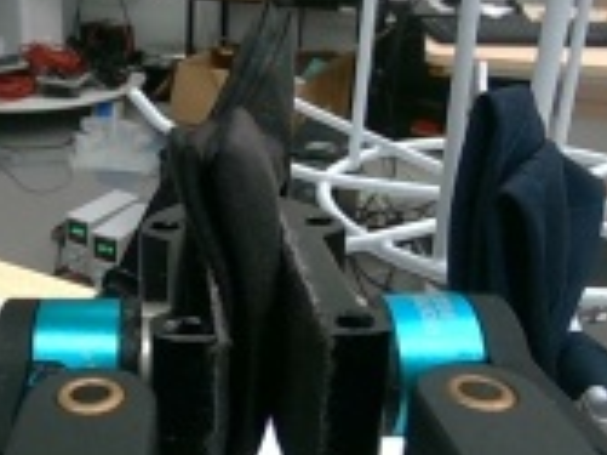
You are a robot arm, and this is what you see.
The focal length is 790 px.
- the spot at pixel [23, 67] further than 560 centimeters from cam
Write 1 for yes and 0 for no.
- 0
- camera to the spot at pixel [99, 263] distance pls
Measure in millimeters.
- 1818 millimeters
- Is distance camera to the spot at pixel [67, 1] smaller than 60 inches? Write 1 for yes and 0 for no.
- 0
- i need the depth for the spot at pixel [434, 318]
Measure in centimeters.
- 8.7 centimeters
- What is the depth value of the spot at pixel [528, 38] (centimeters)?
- 147.8 centimeters
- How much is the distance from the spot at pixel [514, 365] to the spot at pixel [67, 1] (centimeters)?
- 348.8 centimeters
